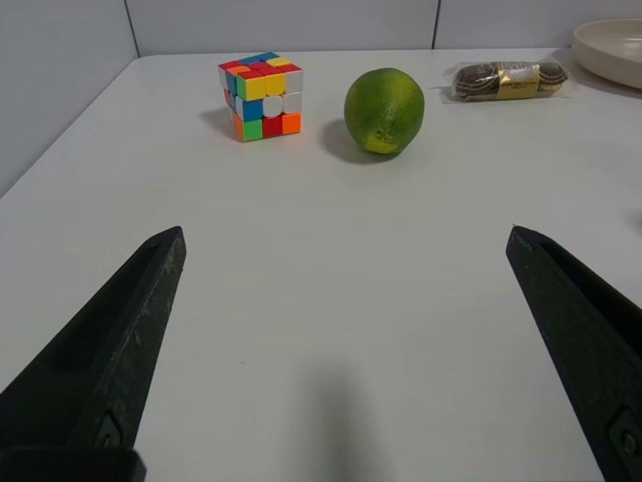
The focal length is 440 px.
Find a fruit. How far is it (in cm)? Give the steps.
Location: (384, 105)
Edge pixels: (384, 68), (384, 153)
Size in pixels = 153 - 68 = 85 px
Physical size ~ 6.6 cm
Distance = focal length * physical size / size in pixels = 440 * 6.6 / 85 = 34.2 cm
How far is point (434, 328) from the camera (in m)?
0.236
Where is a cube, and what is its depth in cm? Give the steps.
Location: (259, 79)
Edge pixels: (257, 55), (271, 136)
Size in pixels = sqrt((271 - 257)**2 + (136 - 55)**2) = 82 px
Physical size ~ 7.2 cm
Distance = focal length * physical size / size in pixels = 440 * 7.2 / 82 = 38.6 cm
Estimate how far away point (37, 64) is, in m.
0.393
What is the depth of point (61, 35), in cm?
43.3
